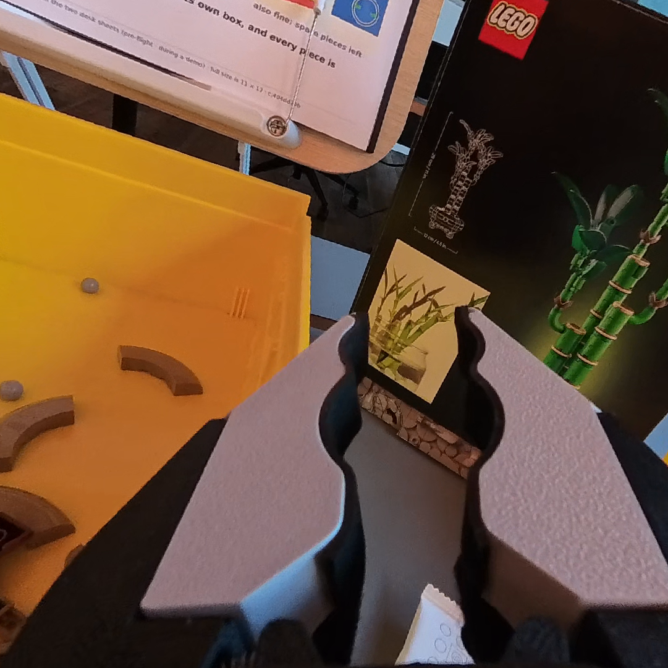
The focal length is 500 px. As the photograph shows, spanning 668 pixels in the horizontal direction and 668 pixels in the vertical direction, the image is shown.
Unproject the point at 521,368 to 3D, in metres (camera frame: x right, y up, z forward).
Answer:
(0.041, -0.008, 0.102)

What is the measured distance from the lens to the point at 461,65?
24.5 cm

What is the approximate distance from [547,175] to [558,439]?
0.20 m

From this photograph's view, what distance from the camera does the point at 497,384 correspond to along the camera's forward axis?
0.10 m

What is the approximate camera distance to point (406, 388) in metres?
0.32

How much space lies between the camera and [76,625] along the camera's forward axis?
66 millimetres

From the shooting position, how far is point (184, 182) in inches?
13.53

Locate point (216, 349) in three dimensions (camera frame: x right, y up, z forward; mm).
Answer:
(-74, -12, 351)

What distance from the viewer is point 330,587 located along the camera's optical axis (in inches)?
2.81

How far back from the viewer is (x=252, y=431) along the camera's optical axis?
0.309 ft

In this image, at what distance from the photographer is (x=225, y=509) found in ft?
0.26

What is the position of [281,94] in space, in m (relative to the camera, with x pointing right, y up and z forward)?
(-0.028, 0.148, 0.328)

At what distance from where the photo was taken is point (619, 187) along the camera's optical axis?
22.1 centimetres
